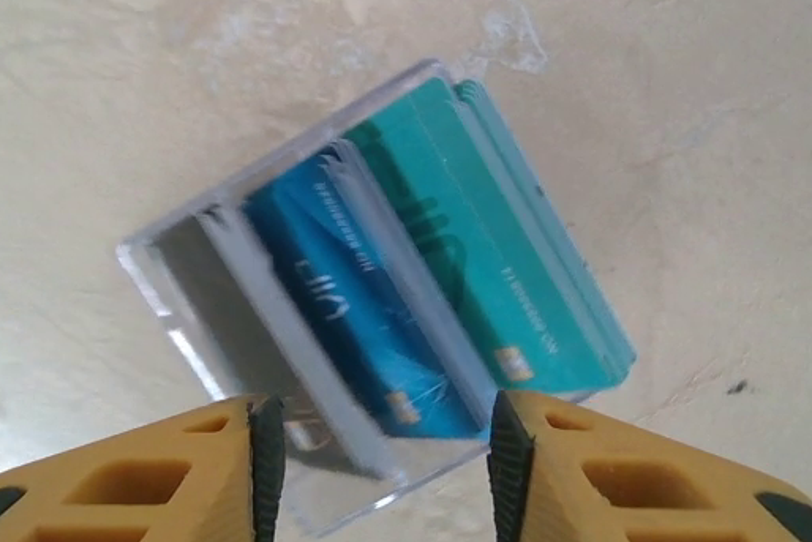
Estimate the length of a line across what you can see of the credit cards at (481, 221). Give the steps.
True size: about 9.3 cm
Edge pixels: (403, 94), (585, 391)
Size in pixels = sqrt((585 - 403)^2 + (391 - 94)^2) = 348 px
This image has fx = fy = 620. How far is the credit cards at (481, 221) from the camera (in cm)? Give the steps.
Depth = focal length * true size / size in pixels = 620 * 9.3 / 348 = 16.6 cm
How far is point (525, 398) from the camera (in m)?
0.086
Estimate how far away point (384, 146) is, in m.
0.169
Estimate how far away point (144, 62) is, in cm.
21.3
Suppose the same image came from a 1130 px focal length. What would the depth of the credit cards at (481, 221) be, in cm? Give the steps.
Depth = focal length * true size / size in pixels = 1130 * 9.3 / 348 = 30.2 cm
